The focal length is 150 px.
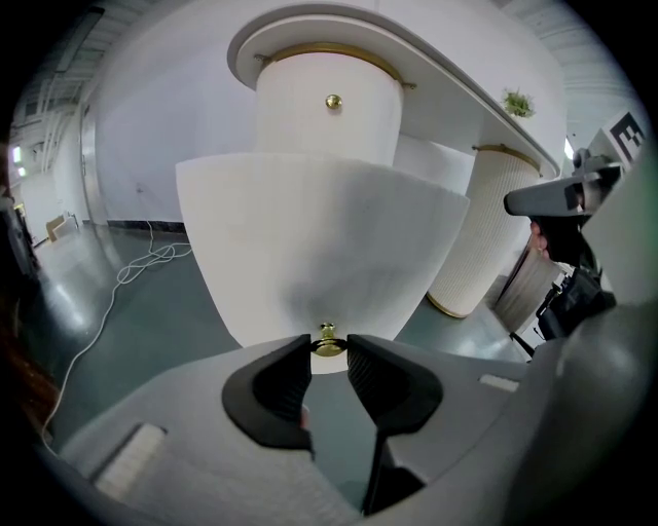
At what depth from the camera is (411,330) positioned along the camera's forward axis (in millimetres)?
574

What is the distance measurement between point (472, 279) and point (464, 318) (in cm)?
25.5

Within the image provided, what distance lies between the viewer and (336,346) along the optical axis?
10.1cm

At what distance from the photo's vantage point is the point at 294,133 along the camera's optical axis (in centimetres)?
23.2

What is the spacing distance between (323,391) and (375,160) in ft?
2.070

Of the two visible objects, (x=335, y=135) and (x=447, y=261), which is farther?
(x=447, y=261)

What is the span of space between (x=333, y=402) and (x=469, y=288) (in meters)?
0.685

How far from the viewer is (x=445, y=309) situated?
621mm

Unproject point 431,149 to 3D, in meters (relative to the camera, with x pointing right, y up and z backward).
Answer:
(0.532, 0.589, -0.610)

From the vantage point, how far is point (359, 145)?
0.830 ft

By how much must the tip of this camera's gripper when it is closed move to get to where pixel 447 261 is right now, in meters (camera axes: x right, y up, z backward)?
(0.535, 0.060, -0.497)

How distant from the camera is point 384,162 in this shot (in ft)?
1.004

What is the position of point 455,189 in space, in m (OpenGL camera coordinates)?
(0.734, 0.424, -0.697)

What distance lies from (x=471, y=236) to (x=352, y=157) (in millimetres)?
580

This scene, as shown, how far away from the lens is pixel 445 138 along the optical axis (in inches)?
18.46

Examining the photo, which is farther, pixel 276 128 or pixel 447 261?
pixel 447 261

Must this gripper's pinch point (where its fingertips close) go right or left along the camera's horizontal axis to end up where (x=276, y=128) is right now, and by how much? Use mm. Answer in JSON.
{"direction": "left", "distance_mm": 109}

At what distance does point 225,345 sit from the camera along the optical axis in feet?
1.443

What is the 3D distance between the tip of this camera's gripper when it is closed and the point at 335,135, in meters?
0.310

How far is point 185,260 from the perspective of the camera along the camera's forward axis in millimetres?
723

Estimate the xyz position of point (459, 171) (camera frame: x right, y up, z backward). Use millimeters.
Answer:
(730, 515, -640)

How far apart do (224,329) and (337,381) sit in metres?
0.435

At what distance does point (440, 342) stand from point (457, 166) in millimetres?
907
